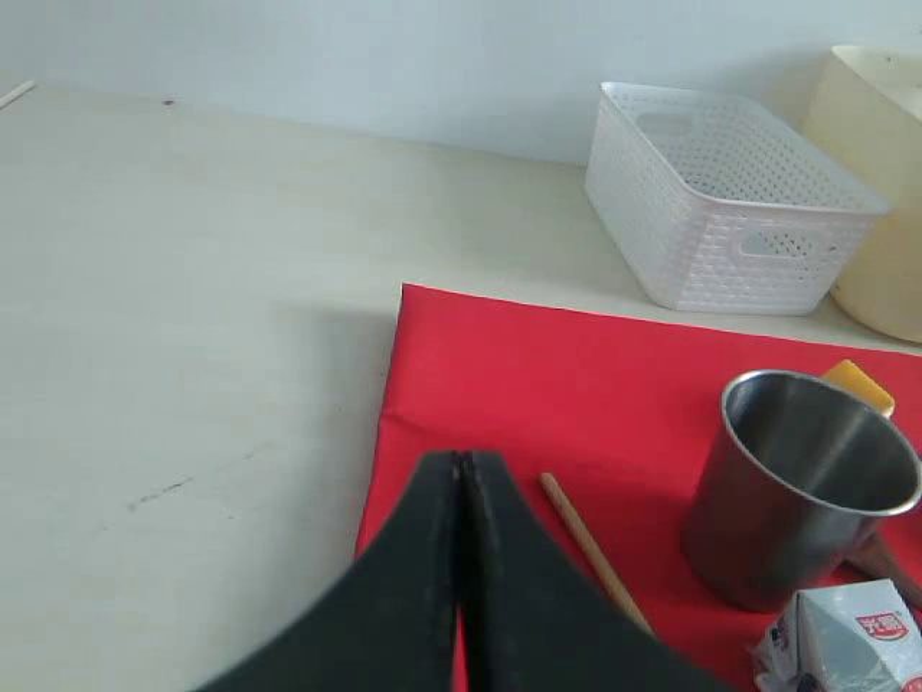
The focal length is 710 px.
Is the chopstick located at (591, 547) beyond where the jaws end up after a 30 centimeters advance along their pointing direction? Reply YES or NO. NO
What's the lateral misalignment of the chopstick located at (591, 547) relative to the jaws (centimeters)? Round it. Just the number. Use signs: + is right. 6
